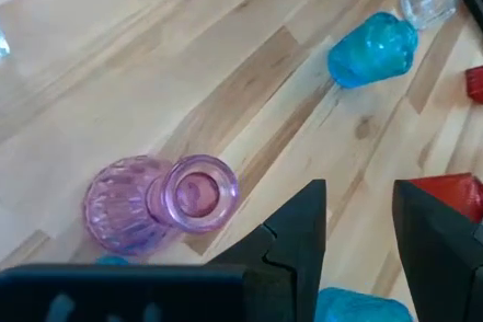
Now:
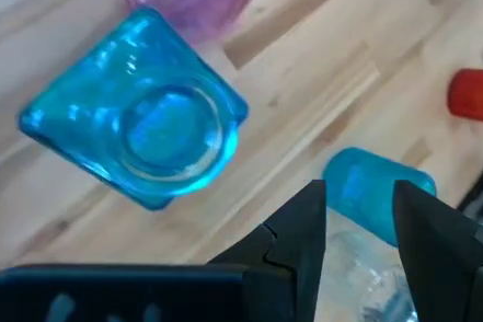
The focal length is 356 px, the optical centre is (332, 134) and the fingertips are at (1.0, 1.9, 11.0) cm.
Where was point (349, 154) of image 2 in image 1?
[327, 293]
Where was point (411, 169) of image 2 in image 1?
[381, 299]
